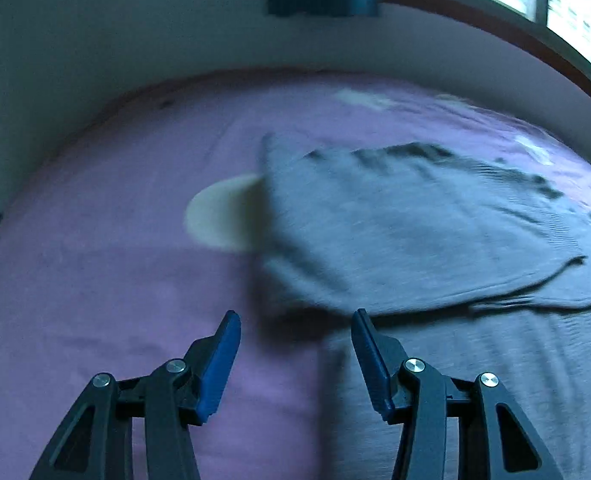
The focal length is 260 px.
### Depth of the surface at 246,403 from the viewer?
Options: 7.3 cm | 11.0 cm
11.0 cm

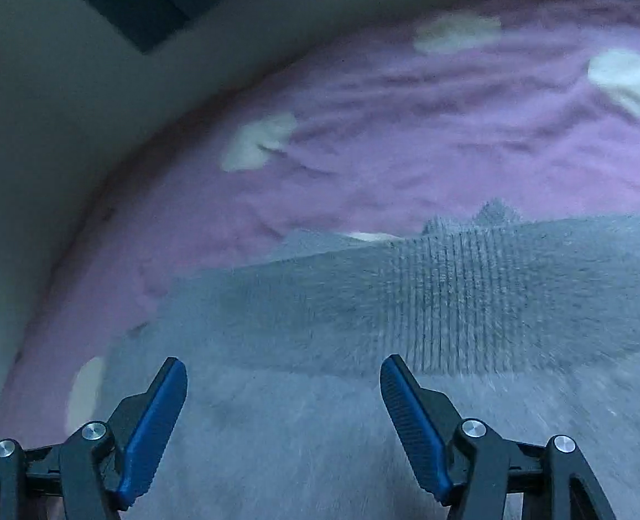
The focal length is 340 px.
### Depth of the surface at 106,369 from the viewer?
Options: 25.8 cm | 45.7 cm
25.8 cm

